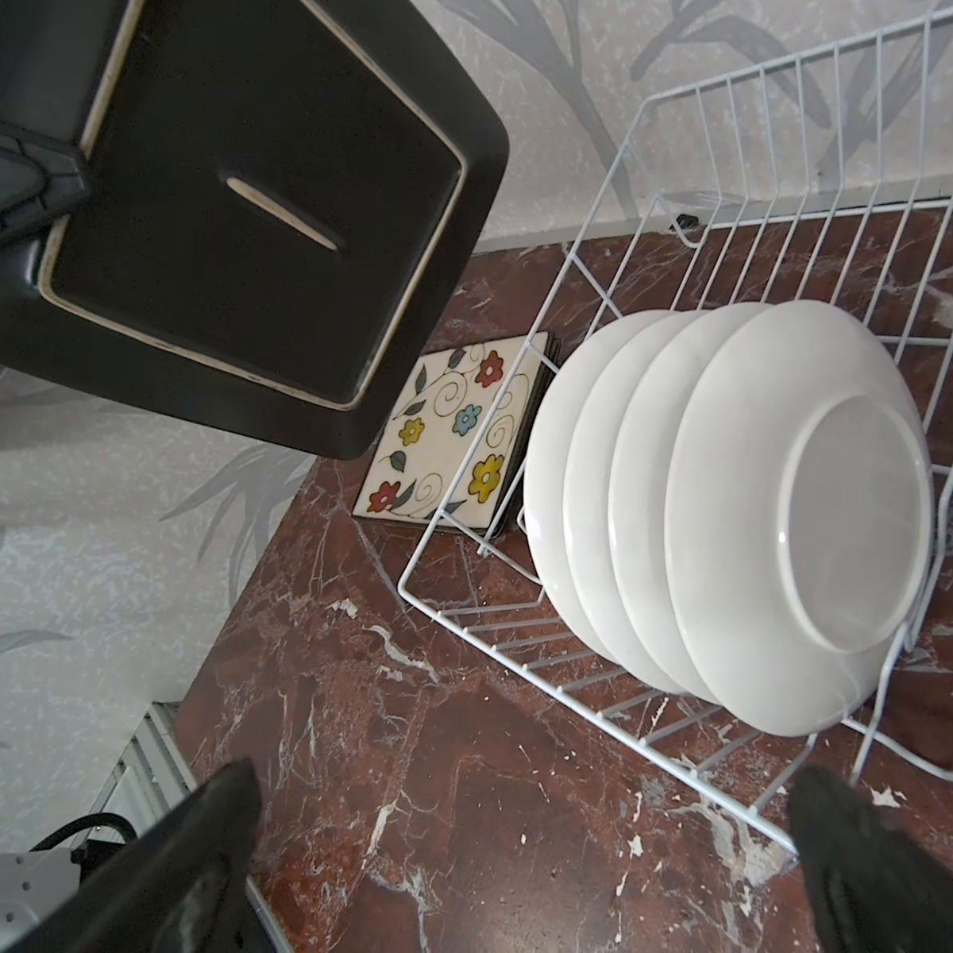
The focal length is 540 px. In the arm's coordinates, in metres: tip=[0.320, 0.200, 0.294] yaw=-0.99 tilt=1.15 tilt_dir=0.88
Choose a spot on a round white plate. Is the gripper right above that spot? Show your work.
Round white plate: at (797, 511)
Going straight down, the gripper lands at: (798, 836)
Error right in the image: about 0.053 m
Error up in the image: about 0.103 m
Image right, in the arm's axes = (cos(yaw), sin(yaw)) = (cos(-0.99), sin(-0.99)) = (0.549, -0.836)
Image up, in the arm's axes = (-sin(yaw), cos(yaw)) = (0.836, 0.549)
Move = error right * image right + error up * image up = 0.053 * (0.549, -0.836) + 0.103 * (0.836, 0.549) = (0.115, 0.012) m
Target = tip + move = (0.320, 0.200) + (0.115, 0.012) = (0.435, 0.212) m
Distance to move = sqrt(0.115^2 + 0.012^2) = 0.116 m
Lined up (within 0.02 m)? 0.116 >= 0.02, so no
